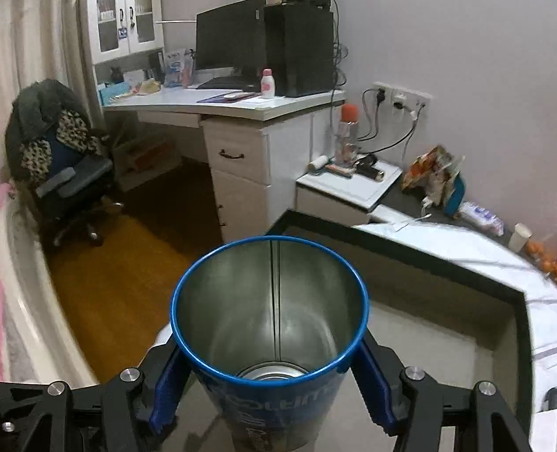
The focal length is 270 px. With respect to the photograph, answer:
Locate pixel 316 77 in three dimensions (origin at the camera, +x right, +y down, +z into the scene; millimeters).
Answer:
(141, -551, 891)

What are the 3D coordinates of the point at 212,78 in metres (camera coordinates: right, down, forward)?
(-0.368, -0.863, 1.375)

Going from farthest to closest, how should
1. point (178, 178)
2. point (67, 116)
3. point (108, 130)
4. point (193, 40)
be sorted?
1. point (178, 178)
2. point (108, 130)
3. point (193, 40)
4. point (67, 116)

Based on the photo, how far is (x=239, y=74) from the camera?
3.941 ft

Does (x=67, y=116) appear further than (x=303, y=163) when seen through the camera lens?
Yes

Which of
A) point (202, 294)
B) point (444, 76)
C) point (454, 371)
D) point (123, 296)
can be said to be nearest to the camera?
point (202, 294)

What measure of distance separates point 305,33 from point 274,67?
17.2cm

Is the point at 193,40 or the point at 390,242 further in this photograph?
the point at 193,40

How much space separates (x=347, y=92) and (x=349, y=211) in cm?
54.9

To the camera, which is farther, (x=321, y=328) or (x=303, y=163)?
(x=303, y=163)

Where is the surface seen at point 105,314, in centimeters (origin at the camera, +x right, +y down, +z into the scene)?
(-73.2, 35.8, 93.6)

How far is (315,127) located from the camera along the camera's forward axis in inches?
37.04

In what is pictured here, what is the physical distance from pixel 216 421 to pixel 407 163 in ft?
3.61

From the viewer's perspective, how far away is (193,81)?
4.727ft

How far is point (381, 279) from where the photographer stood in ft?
0.70

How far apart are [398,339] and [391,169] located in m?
0.97

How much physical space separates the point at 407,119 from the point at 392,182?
0.867 ft

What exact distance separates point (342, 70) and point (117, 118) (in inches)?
58.40

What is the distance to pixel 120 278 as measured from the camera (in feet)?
3.62

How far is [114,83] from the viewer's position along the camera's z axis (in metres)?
1.46

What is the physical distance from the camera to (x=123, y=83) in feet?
4.91

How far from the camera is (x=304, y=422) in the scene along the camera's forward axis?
0.09m

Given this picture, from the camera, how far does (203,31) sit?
1091mm
